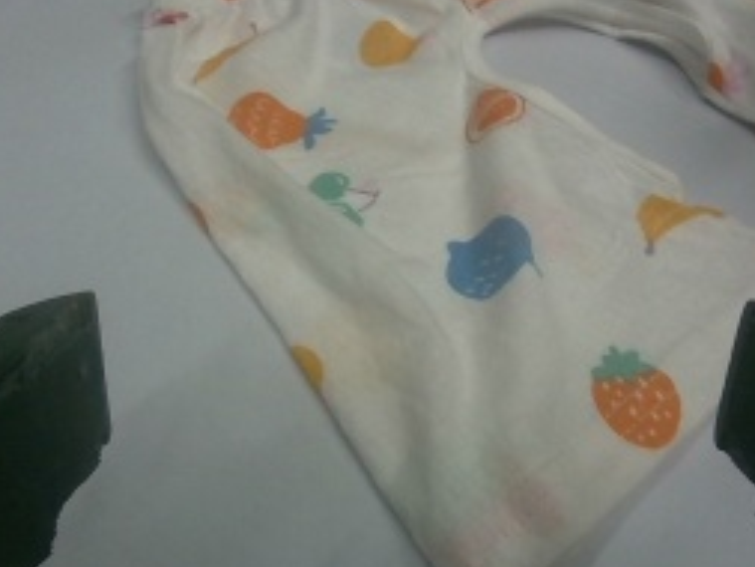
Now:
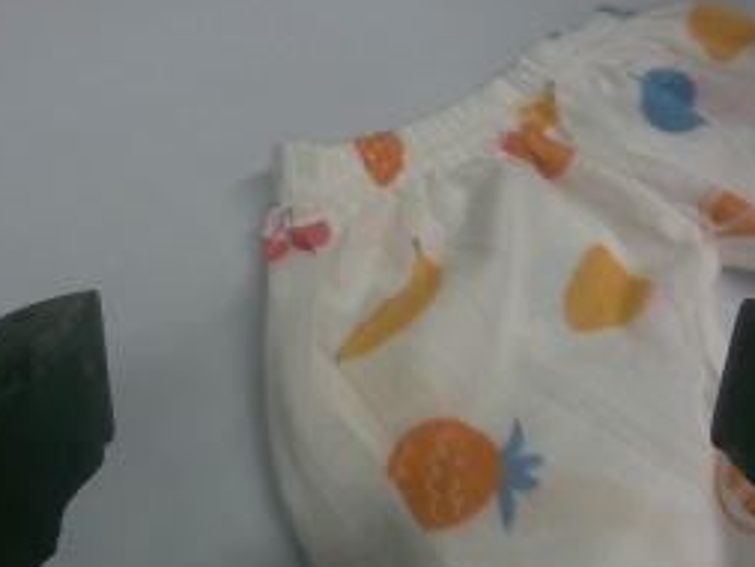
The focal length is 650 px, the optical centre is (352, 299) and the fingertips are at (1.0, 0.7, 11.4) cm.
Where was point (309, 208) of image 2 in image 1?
[174, 7]
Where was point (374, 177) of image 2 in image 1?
out of view
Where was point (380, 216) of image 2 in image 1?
[227, 16]
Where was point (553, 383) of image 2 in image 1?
[351, 88]
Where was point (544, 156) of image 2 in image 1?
out of view
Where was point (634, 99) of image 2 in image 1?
out of view
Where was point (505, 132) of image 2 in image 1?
out of view
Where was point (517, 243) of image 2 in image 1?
[324, 19]
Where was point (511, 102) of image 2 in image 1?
out of view
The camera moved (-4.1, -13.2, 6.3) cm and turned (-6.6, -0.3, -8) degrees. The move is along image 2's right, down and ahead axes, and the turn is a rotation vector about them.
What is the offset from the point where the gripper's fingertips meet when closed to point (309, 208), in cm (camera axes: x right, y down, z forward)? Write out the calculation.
Match in image 1: (174, 7)
Lens distortion: small
With the camera's turn undone = (174, 7) rotated by (6.6, 0.3, 8) degrees = (217, -111)
Shift in y = -111 - 208 = -319 px
Pixels from centre = -111 - 299 = -410 px
Depth = (focal length × move down - pixels from centre × move ahead) / shift = (650 × (-13.2) - (-410) × 6.3) / (-319) = (-8580 - (-2583)) / (-319) = -5997 / (-319) = 18.8 cm
Right of the camera = (x - centre x) × depth / focal length = (309 - 352) × 18.8 / 650 = -1.2 cm
Down from the camera = (y - centre y) × depth / focal length = (208 - 299) × 18.8 / 650 = -2.6 cm
Offset = (right, down, depth) - fingertips = (-1.2, -2.6, 18.8) - (1.0, 0.7, 11.4) = (-2.2, -3.3, 7.4) cm
Would closing now pinch that exact spot? no
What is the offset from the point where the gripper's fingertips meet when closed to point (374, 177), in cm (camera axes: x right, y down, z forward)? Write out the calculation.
Match in image 1: out of view, so can't triangulate
Depth by eye ≈ 19.8 cm
Right of the camera = (x - centre x) × depth / focal length = (374 - 352) × 19.8 / 650 = 0.7 cm
Down from the camera = (y - centre y) × depth / focal length = (177 - 299) × 19.8 / 650 = -3.7 cm
Offset = (right, down, depth) - fingertips = (0.7, -3.7, 19.8) - (1.0, 0.7, 11.4) = (-0.3, -4.4, 8.4) cm
Would closing now pinch that exact spot? no
